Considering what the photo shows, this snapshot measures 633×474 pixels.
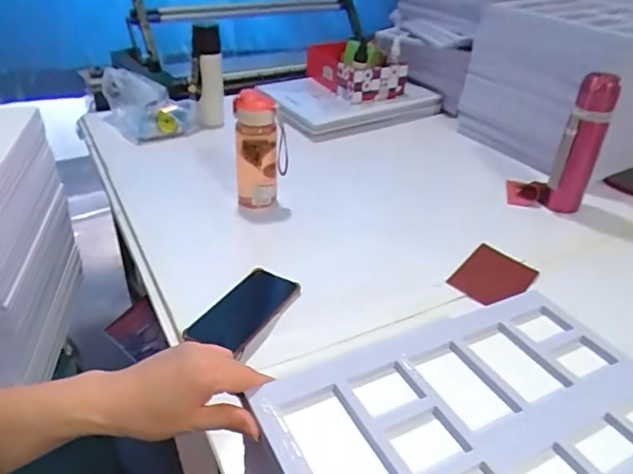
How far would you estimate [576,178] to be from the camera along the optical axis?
0.934 meters

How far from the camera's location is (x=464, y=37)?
1279 millimetres

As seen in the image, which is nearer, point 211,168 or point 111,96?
point 211,168

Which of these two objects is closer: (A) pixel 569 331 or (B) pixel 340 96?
(A) pixel 569 331

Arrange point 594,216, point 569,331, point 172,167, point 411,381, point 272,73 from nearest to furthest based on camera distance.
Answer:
point 411,381 → point 569,331 → point 594,216 → point 172,167 → point 272,73

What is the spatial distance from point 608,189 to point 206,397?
3.348 feet

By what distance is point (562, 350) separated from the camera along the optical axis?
0.495 m

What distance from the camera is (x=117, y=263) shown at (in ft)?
6.603

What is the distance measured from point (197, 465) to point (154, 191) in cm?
59.2

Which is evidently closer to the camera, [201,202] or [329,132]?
[201,202]

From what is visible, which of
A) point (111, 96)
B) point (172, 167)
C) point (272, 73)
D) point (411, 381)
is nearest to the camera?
point (411, 381)

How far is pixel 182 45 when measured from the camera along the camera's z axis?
1814mm

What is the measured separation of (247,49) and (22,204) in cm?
124.9

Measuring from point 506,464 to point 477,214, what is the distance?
67.8 cm

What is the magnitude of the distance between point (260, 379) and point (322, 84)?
1.055m

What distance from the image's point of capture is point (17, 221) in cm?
83.7

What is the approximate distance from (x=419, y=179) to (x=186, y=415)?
0.920 meters

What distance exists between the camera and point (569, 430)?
0.405 metres

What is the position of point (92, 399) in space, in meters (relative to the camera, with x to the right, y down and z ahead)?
(-0.172, 0.125, 0.379)

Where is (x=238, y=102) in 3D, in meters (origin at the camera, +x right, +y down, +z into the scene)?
(-0.130, -0.223, 0.821)

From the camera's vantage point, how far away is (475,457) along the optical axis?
37.4 cm

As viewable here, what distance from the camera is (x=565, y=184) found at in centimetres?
95.3

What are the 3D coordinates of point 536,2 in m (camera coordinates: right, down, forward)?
(0.534, -0.567, 1.201)
